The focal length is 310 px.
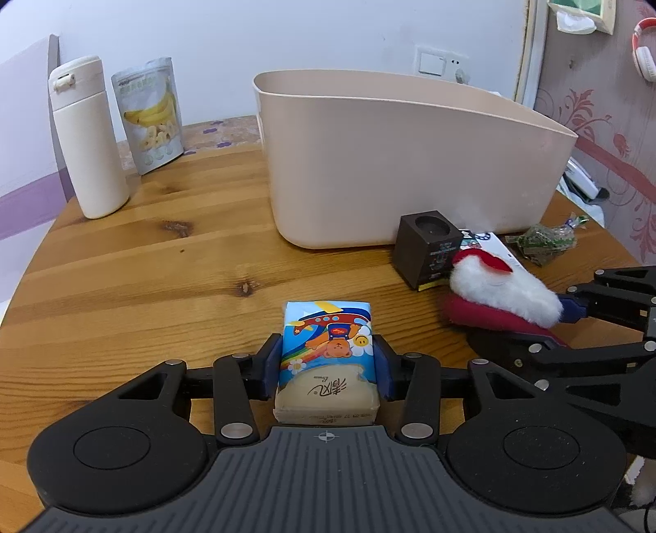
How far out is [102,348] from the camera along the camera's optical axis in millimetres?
156

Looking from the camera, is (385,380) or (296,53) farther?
(296,53)

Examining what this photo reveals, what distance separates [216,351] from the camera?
16.4 centimetres

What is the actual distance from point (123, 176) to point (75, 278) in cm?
14.0

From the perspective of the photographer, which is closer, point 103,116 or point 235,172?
point 103,116

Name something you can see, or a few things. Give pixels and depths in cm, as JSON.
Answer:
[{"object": "wooden table", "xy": [144, 267], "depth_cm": 21.4}, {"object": "banana-chip bag", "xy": [151, 115], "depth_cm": 32.2}, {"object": "dark cube box", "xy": [426, 250], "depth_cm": 17.7}, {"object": "tissue pack", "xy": [328, 353], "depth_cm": 13.2}, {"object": "big beige bin", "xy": [410, 164], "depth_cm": 17.8}, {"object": "cream bottle", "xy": [88, 139], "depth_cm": 21.3}]

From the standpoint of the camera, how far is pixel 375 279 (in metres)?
0.213

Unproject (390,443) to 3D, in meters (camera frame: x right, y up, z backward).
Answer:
(0.014, -0.037, -0.056)

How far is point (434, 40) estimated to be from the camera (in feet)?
1.791

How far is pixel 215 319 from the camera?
0.595ft

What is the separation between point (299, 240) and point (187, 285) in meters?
0.087

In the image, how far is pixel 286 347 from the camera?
13.5 centimetres

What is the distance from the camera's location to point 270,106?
0.155 metres

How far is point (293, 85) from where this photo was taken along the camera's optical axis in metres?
0.294

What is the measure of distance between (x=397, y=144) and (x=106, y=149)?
0.926 feet

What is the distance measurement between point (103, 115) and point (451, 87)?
410mm

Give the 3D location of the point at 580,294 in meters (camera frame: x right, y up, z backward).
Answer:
(0.148, -0.015, -0.131)

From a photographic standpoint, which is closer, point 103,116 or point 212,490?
point 212,490
